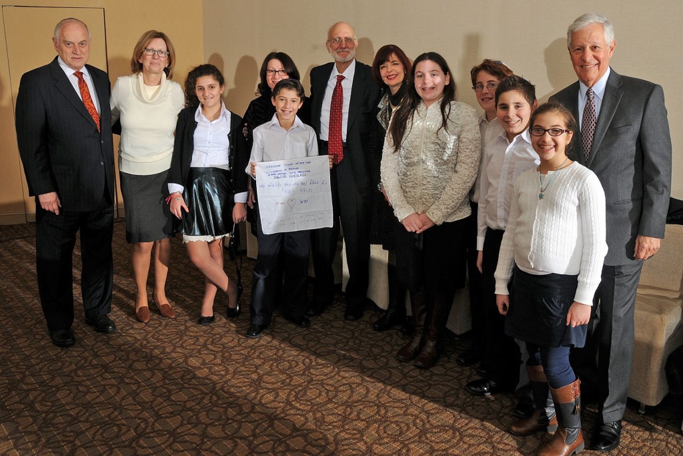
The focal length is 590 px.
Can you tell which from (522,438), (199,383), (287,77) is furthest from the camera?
(287,77)

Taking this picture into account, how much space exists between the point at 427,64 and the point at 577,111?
2.35 feet

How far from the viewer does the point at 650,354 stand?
2543mm

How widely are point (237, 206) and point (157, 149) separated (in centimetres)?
57

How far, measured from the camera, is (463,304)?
3.21 metres

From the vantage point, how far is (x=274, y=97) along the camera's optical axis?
3.21 metres

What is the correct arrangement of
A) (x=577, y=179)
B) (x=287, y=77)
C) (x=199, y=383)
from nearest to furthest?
(x=577, y=179), (x=199, y=383), (x=287, y=77)

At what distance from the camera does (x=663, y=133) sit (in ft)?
7.20

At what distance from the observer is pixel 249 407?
8.70ft

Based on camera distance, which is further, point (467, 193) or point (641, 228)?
point (467, 193)

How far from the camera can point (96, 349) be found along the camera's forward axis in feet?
10.6

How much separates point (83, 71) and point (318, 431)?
88.8 inches

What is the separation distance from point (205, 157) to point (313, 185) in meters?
0.62

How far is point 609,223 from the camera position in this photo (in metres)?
2.28

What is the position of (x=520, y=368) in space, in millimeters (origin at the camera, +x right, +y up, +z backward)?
(803, -628, -2664)

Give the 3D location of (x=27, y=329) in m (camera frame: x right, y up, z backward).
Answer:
(-1.84, -0.59, -3.48)

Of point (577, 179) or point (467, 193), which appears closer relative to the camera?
point (577, 179)

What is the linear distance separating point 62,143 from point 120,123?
1.47 feet

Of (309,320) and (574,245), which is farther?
(309,320)

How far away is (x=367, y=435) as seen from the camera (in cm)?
243

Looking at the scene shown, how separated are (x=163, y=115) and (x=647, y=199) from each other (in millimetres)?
2511

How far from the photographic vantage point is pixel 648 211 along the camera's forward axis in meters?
2.22

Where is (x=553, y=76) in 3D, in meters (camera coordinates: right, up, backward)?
(1.14, 0.82, -3.20)
